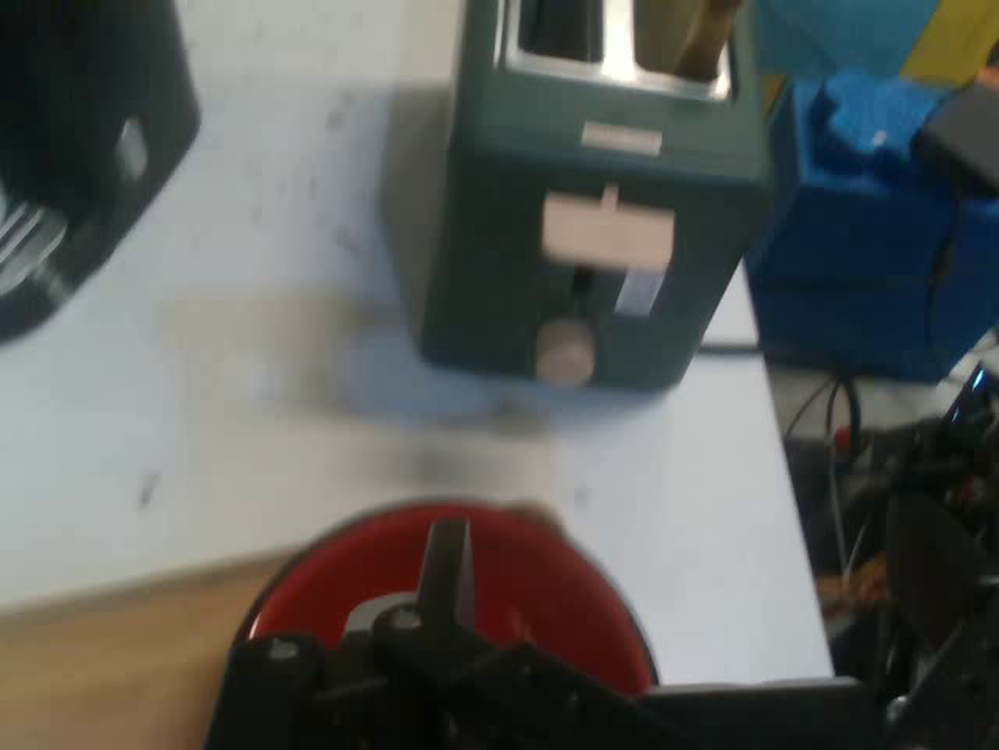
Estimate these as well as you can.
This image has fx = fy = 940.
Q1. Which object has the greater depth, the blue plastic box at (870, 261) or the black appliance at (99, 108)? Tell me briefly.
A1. Looks like the blue plastic box.

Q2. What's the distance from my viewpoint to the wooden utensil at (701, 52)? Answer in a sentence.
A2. It's about 380 mm away.

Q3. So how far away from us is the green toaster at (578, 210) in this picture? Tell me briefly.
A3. Estimated at 355 mm.

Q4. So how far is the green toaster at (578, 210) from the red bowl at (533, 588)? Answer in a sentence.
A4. That's roughly 149 mm.

